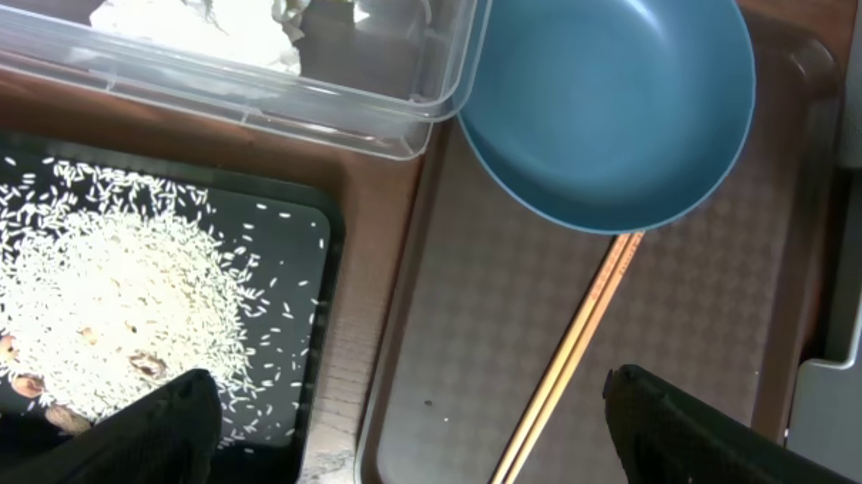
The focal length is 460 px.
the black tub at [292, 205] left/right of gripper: Left
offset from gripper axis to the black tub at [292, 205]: 7.7 centimetres left; 4.9 centimetres down
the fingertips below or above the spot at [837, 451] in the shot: Above
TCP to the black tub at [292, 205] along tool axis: 21.0 centimetres
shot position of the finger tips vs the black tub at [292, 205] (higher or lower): Lower
